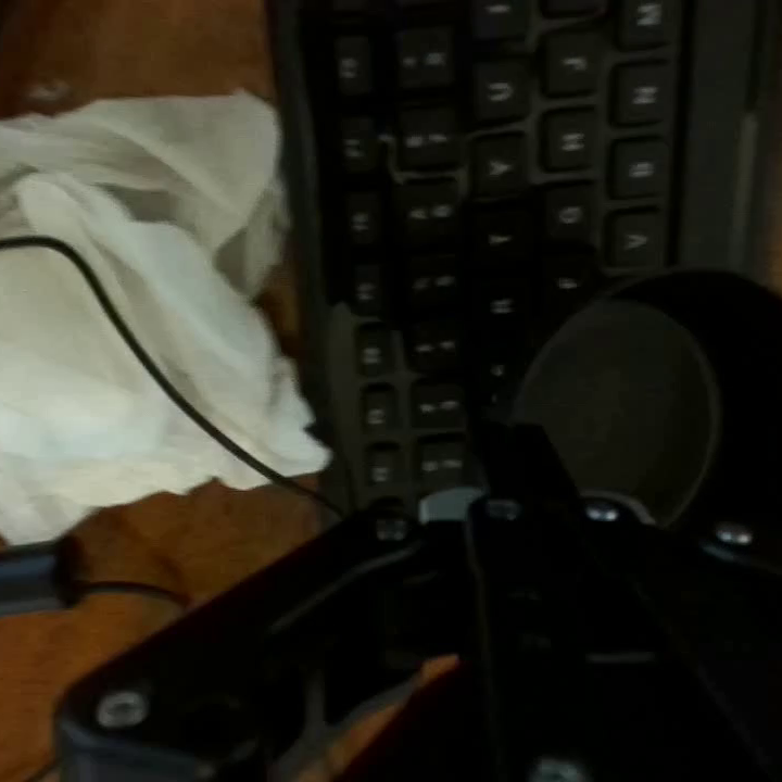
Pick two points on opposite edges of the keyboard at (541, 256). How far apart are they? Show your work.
True size ≈ 13.4 cm
Endpoints: (295, 256), (766, 256)
Size in the image = 766 − 295 = 471 px
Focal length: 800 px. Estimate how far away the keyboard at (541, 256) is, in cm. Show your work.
Depth = focal length × true size ÷ size in the image = 800 × 13.4 ÷ 471 = 22.8 cm
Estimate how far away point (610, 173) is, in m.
0.215
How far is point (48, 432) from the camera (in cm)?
22.0
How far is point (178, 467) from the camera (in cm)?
24.0
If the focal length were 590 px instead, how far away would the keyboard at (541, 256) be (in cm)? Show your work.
Depth = focal length × true size ÷ size in the image = 590 × 13.4 ÷ 471 = 16.8 cm
